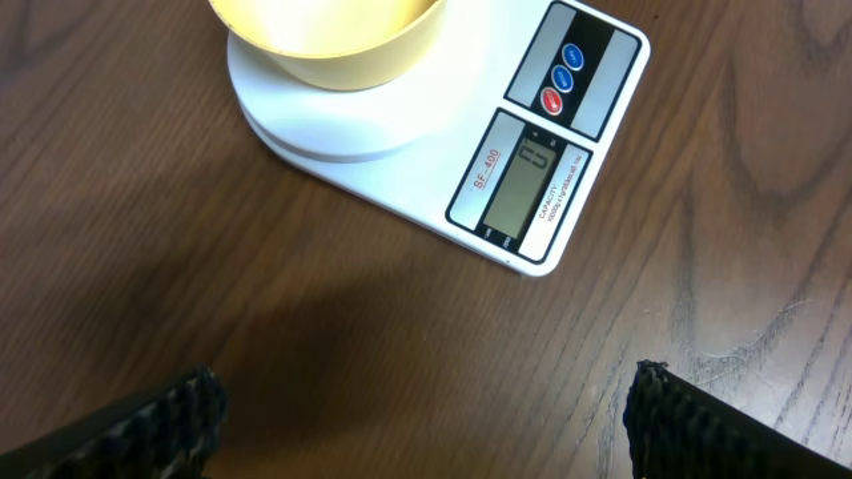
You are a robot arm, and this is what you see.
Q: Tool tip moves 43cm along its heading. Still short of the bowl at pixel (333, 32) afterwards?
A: nope
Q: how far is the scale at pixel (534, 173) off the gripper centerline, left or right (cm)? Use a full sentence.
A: Measured sideways from the fingers, the position of the scale at pixel (534, 173) is 5.5cm to the right.
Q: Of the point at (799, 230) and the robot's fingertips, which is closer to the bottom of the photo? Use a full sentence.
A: The robot's fingertips are closer to the bottom edge than the point at (799, 230).
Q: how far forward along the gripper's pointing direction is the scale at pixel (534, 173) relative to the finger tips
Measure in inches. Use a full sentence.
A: Along where the gripper points, the separation between its tips and the scale at pixel (534, 173) is 5.7in.
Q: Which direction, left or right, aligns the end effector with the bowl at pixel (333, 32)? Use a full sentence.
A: For alignment with the bowl at pixel (333, 32), the direction of travel is left.
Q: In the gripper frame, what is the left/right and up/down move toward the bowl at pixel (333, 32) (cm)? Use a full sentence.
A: To line the gripper up with the bowl at pixel (333, 32) in its own frame, it should move 4.9cm to the left and 7.1cm up.
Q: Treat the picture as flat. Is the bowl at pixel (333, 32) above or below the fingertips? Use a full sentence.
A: In the picture, the bowl at pixel (333, 32) is above the fingertips.
